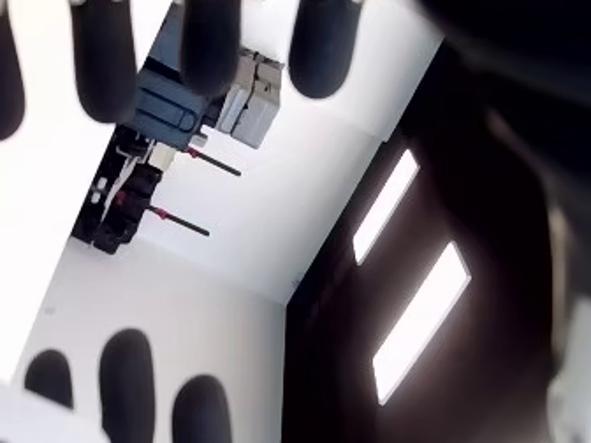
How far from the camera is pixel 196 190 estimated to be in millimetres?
5119

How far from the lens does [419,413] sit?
358.3cm

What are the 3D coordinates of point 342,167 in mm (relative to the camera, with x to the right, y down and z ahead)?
(332, -375, 5188)

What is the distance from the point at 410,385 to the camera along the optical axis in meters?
3.735

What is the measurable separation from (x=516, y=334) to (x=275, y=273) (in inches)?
106.56

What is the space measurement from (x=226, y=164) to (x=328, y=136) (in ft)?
2.379

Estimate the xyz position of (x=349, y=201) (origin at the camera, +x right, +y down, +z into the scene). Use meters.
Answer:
(0.393, -0.147, 5.372)

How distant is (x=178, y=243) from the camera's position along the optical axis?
5344 mm

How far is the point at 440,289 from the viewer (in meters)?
3.834

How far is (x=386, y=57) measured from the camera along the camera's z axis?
4.732m

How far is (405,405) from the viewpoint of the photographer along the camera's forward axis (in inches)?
146.15

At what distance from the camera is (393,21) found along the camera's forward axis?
4627 millimetres

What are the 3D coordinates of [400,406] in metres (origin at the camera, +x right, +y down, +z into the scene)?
(0.565, 0.958, 3.740)

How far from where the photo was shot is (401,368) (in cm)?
384.6
